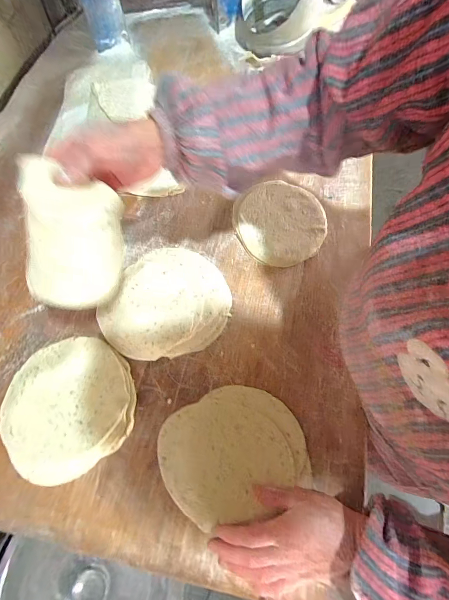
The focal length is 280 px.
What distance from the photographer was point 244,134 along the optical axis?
0.969 feet

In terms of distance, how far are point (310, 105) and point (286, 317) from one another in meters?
0.268

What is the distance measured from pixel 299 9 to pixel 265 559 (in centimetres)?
95.9

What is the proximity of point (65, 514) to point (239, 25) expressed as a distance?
3.458 ft

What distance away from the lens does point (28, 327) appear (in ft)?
1.403

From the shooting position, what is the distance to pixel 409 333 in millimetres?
189

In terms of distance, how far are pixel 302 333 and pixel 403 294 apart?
0.223 m

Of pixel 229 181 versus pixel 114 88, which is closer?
pixel 229 181

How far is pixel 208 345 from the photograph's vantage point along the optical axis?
414 mm

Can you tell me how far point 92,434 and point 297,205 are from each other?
1.555ft

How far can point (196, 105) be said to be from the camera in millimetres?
265

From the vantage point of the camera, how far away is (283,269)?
0.464 meters

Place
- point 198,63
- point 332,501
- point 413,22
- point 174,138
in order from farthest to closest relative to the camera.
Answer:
point 198,63
point 332,501
point 174,138
point 413,22

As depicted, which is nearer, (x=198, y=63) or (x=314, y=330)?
(x=314, y=330)

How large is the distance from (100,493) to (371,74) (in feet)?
1.629

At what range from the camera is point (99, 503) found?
1.111ft

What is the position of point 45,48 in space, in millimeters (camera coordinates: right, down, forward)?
(-467, -652, 737)

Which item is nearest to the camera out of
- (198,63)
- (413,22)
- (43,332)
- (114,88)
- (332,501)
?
(413,22)

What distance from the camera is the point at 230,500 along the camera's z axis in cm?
33.5

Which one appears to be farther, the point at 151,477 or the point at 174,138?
the point at 151,477

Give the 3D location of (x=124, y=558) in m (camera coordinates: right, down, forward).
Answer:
(-0.114, 0.293, 0.322)

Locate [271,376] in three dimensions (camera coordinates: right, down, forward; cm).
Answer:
(6.6, 10.8, 40.1)

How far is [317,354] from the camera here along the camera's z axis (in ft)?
1.352
